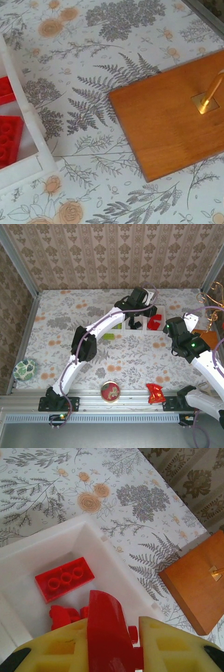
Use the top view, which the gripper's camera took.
<question>Should the TCP slide left or right to align with the orange wooden board at (211, 109)?</question>
<answer>right</answer>
<question>If the end effector travels 13 centimeters straight along where it's pointed, does it stop short of the tray at (29, 126)? Answer yes or no.</question>
<answer>yes</answer>
<question>Tell me whether the tray at (29, 126) sits left of the fingers. Answer yes or no.</question>
<answer>yes</answer>
<question>How far in front of the end effector tip, along its axis, is the orange wooden board at (211, 109), in centimetres? Just the number.</question>
<answer>21.4</answer>
